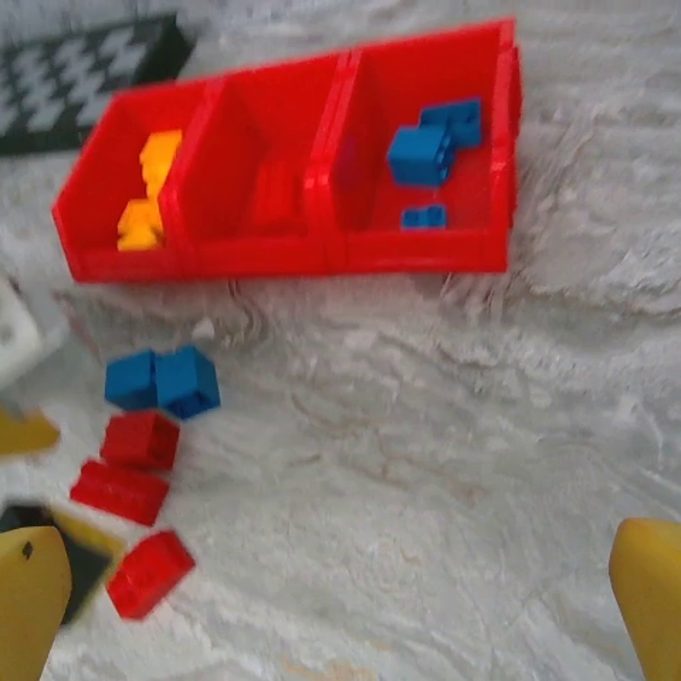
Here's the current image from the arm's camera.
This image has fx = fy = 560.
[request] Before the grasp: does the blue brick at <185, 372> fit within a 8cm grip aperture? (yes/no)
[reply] yes
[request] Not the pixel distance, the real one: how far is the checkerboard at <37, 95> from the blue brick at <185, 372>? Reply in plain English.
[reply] My estimate is 49.5cm.
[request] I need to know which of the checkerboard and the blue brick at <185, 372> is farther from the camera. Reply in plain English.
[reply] The checkerboard lies farther out.
